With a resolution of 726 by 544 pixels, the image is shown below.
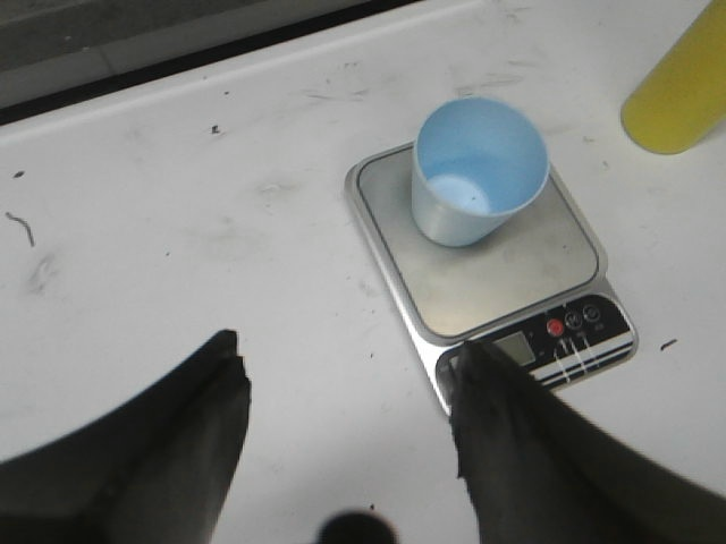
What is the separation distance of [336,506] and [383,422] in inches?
2.32

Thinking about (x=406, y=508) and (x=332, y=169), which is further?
(x=332, y=169)

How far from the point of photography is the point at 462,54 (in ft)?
1.587

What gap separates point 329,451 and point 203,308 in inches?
5.13

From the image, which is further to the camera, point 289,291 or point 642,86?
point 642,86

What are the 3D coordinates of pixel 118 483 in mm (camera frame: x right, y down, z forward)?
(-28, 27, 65)

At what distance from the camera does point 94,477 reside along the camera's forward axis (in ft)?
0.217

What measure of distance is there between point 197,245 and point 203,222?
18mm

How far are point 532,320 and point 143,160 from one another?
0.311 m

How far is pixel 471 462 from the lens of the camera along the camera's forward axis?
0.109 meters

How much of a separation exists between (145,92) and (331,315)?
0.780ft

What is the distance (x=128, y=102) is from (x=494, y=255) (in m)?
0.309

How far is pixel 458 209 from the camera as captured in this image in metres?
0.297

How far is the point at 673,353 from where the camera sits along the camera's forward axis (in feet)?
1.317

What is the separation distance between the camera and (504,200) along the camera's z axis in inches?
14.17

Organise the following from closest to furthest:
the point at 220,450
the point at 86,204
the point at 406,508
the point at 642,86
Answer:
the point at 220,450 → the point at 406,508 → the point at 86,204 → the point at 642,86

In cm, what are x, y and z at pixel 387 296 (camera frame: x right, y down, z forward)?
(1.7, 3.6, 40.4)

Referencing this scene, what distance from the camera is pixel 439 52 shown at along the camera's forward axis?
0.483 m

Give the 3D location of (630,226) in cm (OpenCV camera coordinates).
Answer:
(20.7, -1.6, 43.6)

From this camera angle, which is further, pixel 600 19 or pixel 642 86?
pixel 600 19

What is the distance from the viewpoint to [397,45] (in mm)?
483

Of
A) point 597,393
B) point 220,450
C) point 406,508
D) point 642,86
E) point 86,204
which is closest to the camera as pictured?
point 220,450

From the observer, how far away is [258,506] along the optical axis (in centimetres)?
34.9
